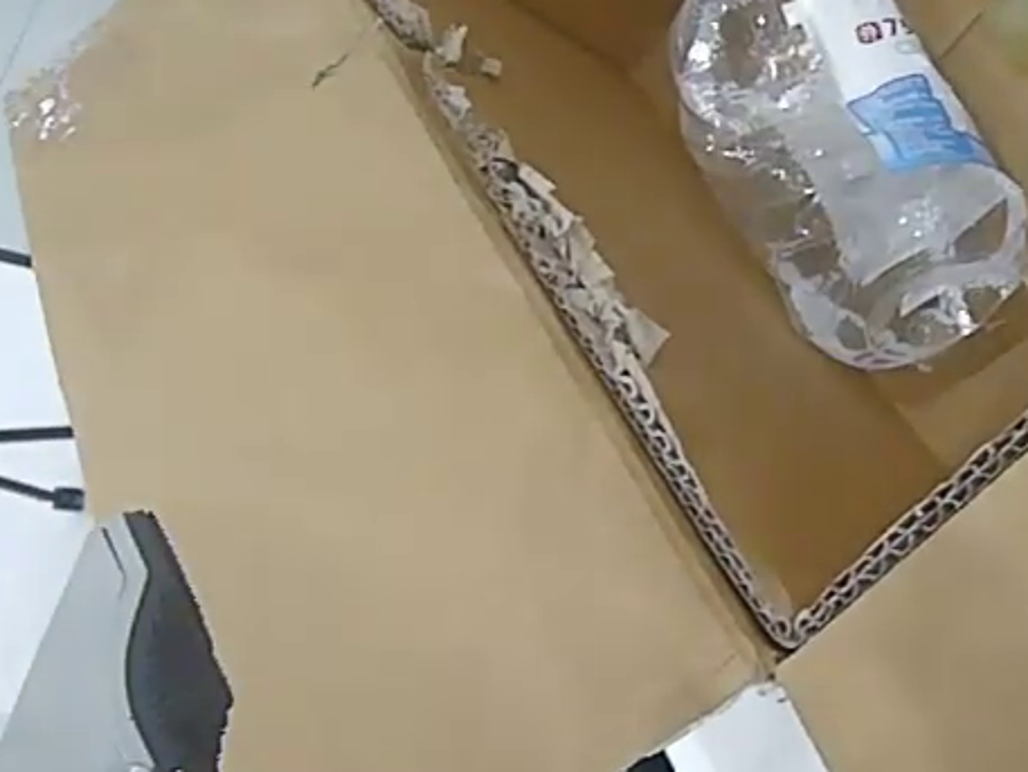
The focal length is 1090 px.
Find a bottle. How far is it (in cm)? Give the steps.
Location: (851, 169)
Endpoints: (717, 201), (934, 68)
Size in pixels = √((934 − 717)² + (201 − 68)²) = 255 px
Physical size ≈ 8.1 cm
Depth = focal length × physical size / size in pixels = 1090 × 8.1 / 255 = 34.6 cm
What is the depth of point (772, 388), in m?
0.292
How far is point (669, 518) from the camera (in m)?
0.206
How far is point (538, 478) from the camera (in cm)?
22.2
